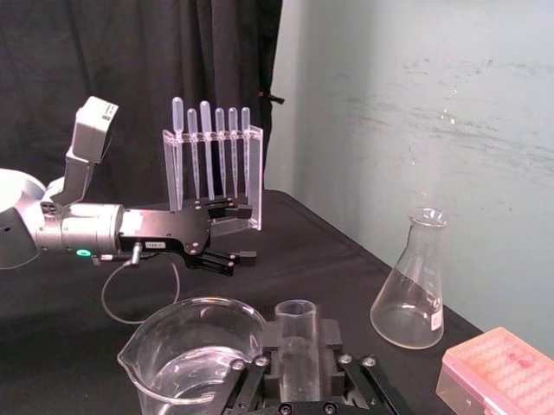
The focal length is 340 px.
The camera sees the spot at pixel [435, 290] at a depth of 37.5 centimeters.
The camera sees the spot at pixel [497, 395] at a depth of 27.7 centimeters.
The camera sees the spot at pixel [146, 284] at a depth of 49.0 centimeters.
The camera sees the spot at pixel [162, 83] at a depth of 106.3 centimeters.
The camera sees the spot at pixel [325, 79] at a depth of 110.0 centimeters.
The camera sees the spot at pixel [430, 120] at a depth of 75.3 centimeters.
